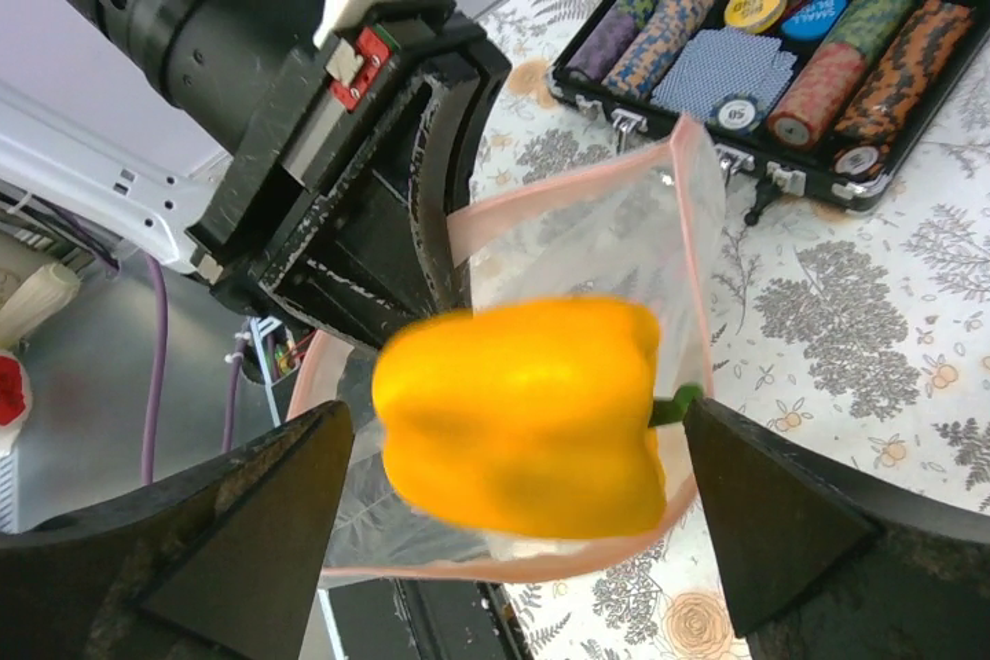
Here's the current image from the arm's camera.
how much to nudge the hand left or right for the yellow pepper seen at (513, 385)
Answer:
left 1 millimeter
please estimate depth for the yellow pepper seen at (513, 385)
Answer:
146 millimeters
